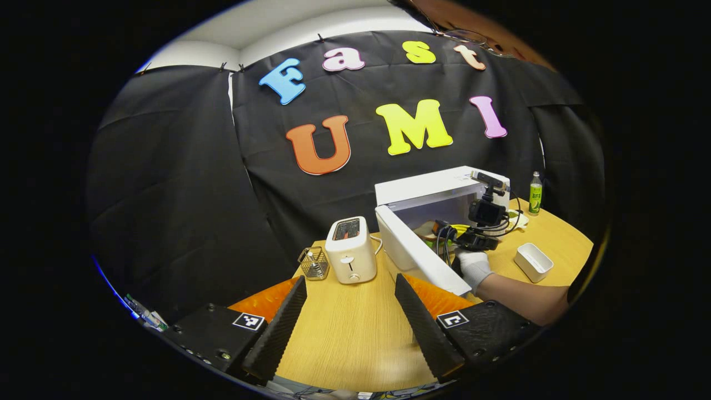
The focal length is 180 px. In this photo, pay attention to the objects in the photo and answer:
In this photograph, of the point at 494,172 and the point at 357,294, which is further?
the point at 494,172

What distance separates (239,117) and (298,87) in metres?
0.365

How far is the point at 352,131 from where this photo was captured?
30.53 inches

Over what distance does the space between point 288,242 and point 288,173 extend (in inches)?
16.65

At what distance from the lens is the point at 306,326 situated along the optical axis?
1.100 ft

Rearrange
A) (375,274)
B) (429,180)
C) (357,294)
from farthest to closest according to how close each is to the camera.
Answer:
(429,180) → (375,274) → (357,294)

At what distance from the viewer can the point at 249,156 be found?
763mm

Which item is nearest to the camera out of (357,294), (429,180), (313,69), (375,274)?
(357,294)

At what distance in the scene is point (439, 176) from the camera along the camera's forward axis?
59.6cm

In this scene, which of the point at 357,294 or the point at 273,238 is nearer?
the point at 357,294

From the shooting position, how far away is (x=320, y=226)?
2.862 ft

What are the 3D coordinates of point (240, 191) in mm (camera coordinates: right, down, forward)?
(-529, -58, 714)

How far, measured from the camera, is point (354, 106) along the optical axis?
2.441ft

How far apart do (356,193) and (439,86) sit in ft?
2.667

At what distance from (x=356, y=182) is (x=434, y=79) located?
0.796 m

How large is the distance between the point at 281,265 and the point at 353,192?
1.942 feet

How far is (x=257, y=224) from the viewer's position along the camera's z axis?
0.774 meters

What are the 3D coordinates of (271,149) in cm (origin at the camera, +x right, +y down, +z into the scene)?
(-40.2, -29.7, 77.5)

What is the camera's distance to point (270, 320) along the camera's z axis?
2.82 inches

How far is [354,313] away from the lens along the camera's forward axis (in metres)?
0.370

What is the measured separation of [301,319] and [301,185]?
65.0 cm

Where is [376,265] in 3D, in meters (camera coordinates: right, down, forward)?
(0.078, 0.240, 0.552)

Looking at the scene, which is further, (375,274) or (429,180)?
(429,180)
